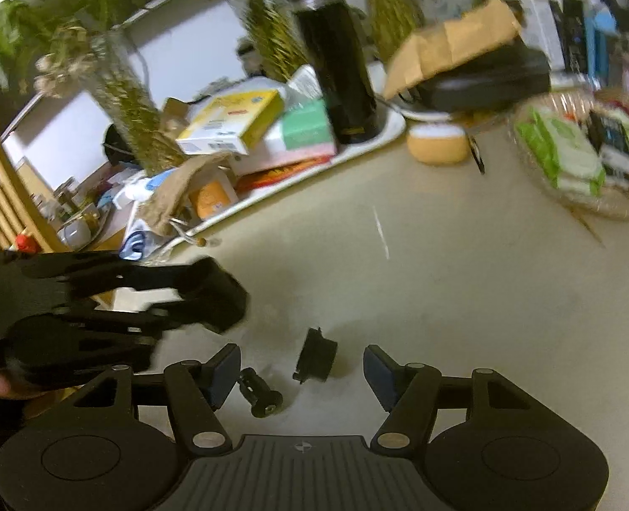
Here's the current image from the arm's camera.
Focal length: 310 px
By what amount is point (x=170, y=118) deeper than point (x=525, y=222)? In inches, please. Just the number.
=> 8.4
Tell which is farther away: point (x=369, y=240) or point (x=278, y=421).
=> point (x=369, y=240)
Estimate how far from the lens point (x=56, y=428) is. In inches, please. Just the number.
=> 1.7
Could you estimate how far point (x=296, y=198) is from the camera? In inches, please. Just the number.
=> 14.3
